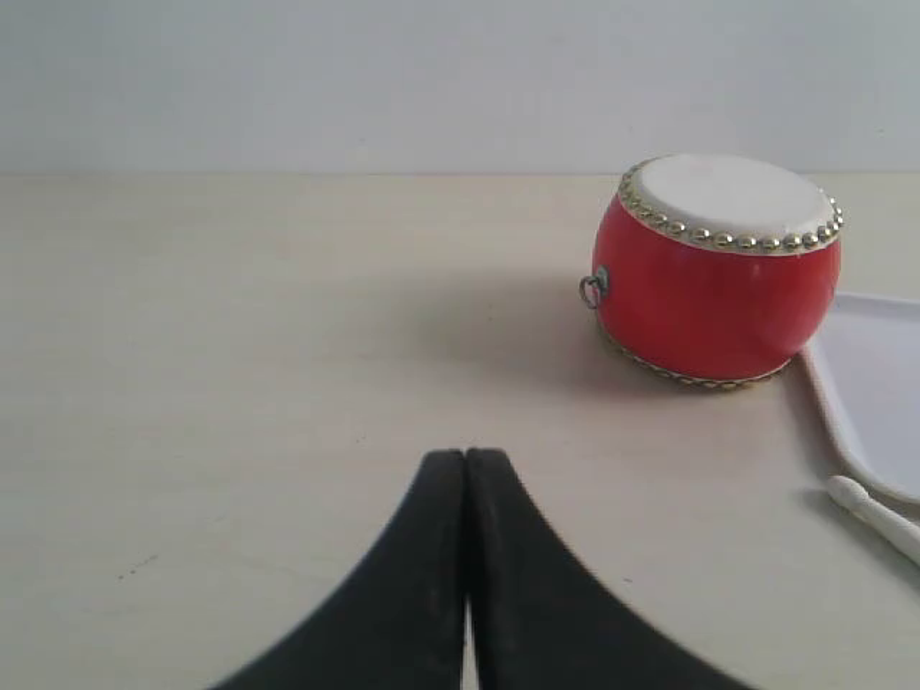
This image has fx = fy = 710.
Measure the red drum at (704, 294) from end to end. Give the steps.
Physical span ≈ 14.3 cm
Opposite edges: (677, 378), (750, 160)
Span in pixels = √((750 - 677)² + (378 - 160)²) = 230 px
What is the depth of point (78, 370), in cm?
42.1
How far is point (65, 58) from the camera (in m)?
0.60
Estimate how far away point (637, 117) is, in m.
0.67
